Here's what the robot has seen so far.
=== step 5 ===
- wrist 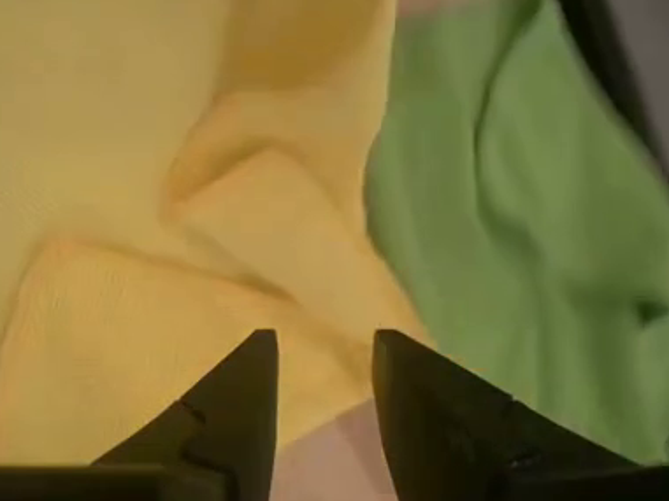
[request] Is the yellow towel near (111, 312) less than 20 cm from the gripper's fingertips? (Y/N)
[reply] Y
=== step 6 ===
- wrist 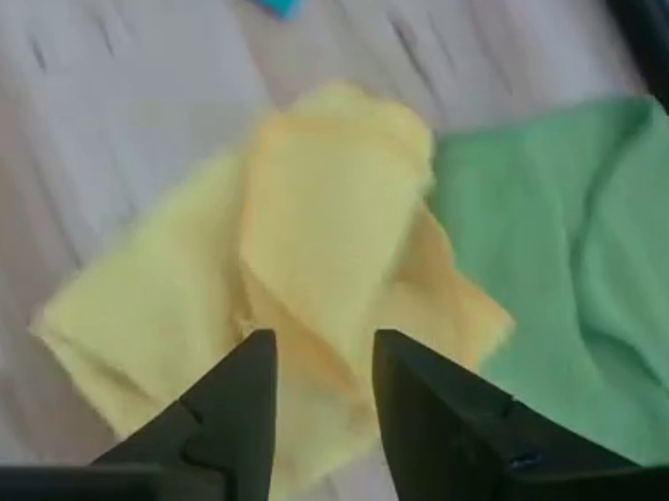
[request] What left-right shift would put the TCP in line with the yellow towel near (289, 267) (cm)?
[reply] left by 0.5 cm
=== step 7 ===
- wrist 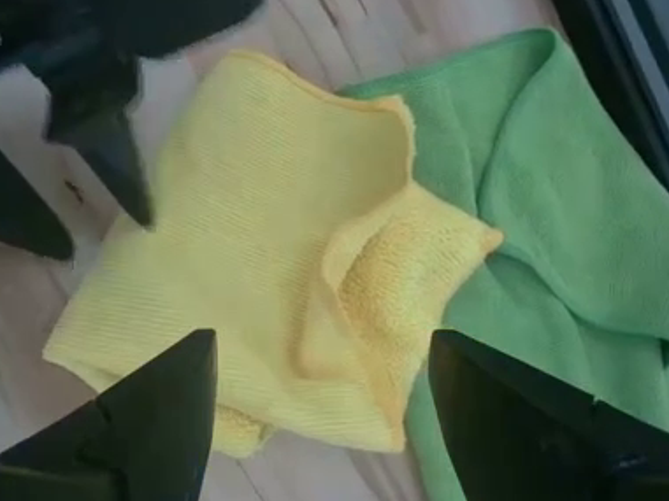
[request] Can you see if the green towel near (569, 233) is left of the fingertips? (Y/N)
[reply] N
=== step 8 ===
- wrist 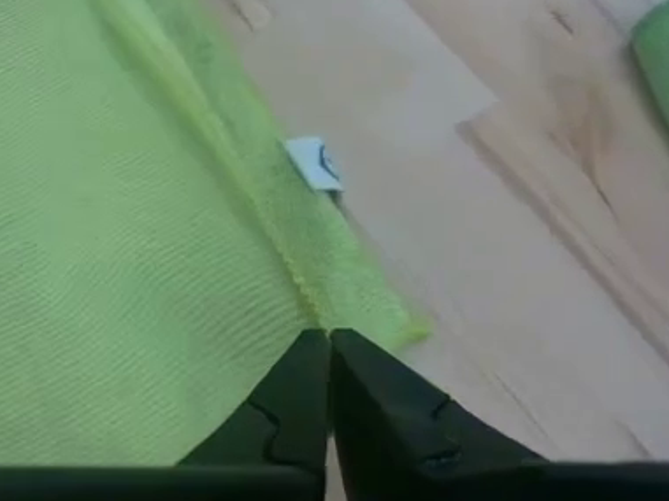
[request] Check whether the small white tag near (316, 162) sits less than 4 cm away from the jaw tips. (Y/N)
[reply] N
